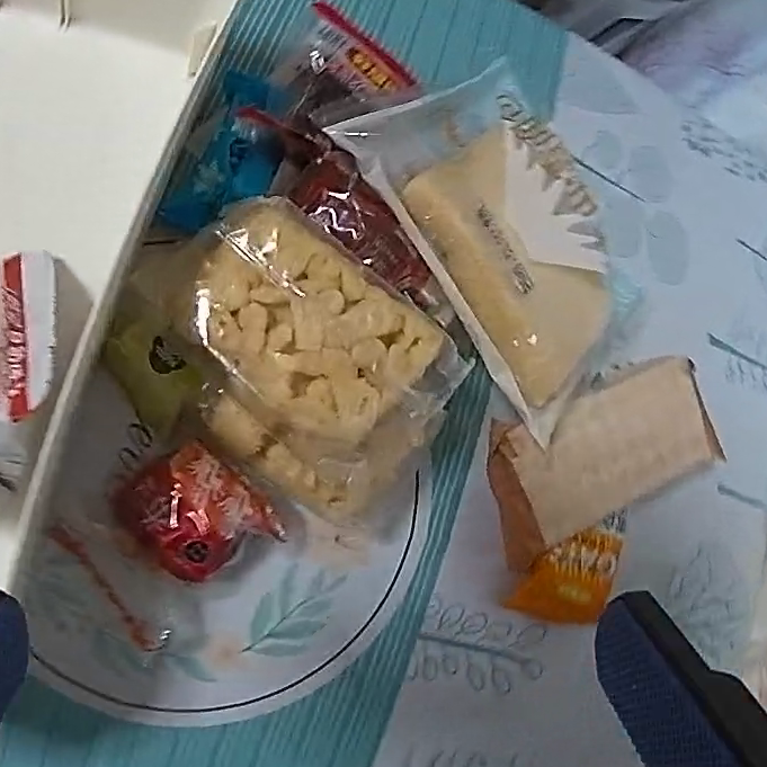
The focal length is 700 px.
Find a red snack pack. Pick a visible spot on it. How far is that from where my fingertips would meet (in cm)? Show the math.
Where the fingertips would meet: at (304, 583), depth ≈ 13.1 cm
Red snack pack: at (186, 506), depth ≈ 24.1 cm
Ahead = object depth - fingertip depth = 24.1 - 13.1 = 11.0 cm
Right of the fingertips ≈ -4.2 cm
Down from the fingertips ≈ 0.2 cm
Straight-line distance = √(ahead² + right² + down²) = √(11.0² + (-4.2)² + 0.2²) = 11.8 cm
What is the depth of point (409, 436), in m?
0.27
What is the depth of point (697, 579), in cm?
33.1
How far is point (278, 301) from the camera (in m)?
0.23
